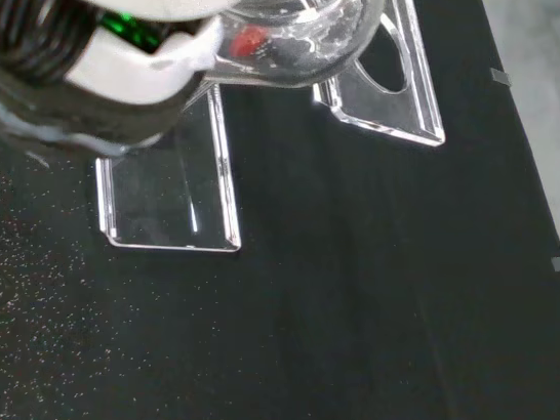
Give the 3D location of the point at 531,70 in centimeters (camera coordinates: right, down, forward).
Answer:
(40.8, -22.8, 101.3)

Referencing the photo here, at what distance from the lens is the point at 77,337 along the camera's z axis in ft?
1.117

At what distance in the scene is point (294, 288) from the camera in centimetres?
45.2

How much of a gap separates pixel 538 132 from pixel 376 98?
84.9cm

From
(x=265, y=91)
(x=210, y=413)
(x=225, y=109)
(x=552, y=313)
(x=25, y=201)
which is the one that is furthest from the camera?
(x=552, y=313)

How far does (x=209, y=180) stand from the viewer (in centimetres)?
42.9

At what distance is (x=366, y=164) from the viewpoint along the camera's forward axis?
0.555 meters

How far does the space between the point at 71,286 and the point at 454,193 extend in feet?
1.358

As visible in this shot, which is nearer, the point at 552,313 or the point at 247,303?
the point at 247,303

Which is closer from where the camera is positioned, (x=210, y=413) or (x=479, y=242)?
(x=210, y=413)

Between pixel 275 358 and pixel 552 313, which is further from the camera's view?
pixel 552 313

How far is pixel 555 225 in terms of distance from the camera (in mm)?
765

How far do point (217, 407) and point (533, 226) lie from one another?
1.586 feet

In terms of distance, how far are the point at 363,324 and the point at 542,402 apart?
0.250 metres

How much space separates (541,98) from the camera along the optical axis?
3.312ft

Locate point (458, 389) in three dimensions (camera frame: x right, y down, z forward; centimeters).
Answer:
(15.3, 15.4, 53.6)

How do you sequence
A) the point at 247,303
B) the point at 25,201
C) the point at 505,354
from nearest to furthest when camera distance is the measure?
1. the point at 25,201
2. the point at 247,303
3. the point at 505,354

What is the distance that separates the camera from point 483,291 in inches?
23.98

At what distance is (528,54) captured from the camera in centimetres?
101.1

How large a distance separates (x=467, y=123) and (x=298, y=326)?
14.50 inches

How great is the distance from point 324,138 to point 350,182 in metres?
0.043

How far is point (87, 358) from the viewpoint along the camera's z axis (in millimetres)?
340

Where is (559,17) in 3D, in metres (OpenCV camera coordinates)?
(0.434, -0.299, 0.969)
